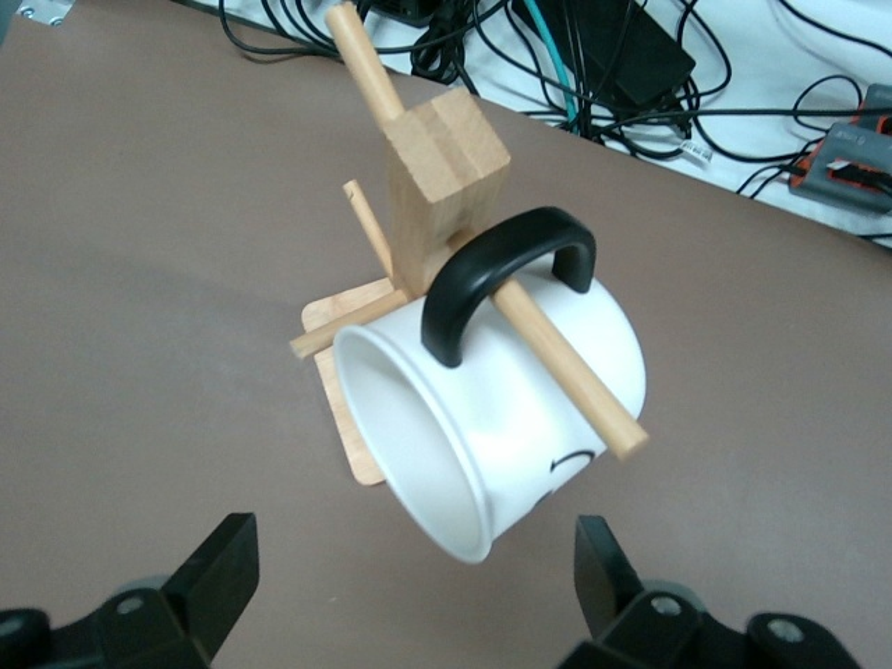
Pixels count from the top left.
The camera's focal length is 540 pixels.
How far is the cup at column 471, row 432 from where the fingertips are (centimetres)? The straight-line distance between the gripper tips and the cup is 3.9 cm.
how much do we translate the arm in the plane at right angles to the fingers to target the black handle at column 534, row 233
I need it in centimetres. In the wrist camera view, aligning the jaws with the black handle at column 534, row 233 takes a move of 3.4 cm to the right and 9.3 cm up.
